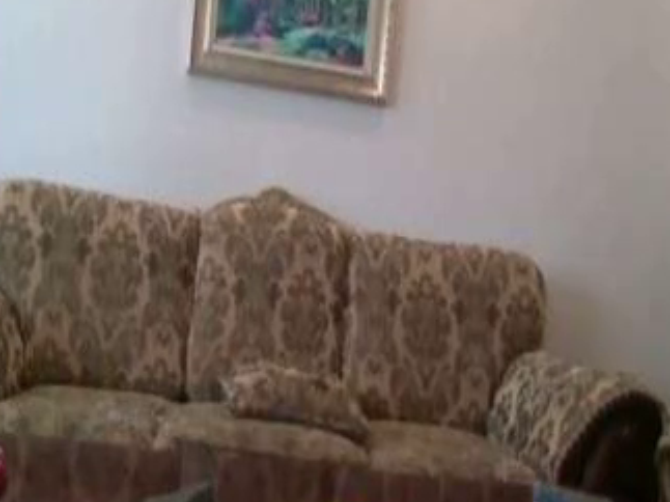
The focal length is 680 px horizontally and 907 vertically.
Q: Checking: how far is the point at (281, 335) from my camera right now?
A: Approx. 2.38 m.
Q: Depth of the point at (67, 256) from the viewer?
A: Approx. 2.33 m.
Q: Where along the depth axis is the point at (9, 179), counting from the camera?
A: Approx. 2.37 m.
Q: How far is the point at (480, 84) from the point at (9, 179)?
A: Approx. 1.85 m.
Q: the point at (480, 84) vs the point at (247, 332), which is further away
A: The point at (480, 84).
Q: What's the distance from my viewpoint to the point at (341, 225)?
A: Approx. 2.55 m.
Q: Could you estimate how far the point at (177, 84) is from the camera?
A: Approx. 2.70 m.
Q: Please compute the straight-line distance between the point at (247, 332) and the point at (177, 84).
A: Approx. 0.85 m.
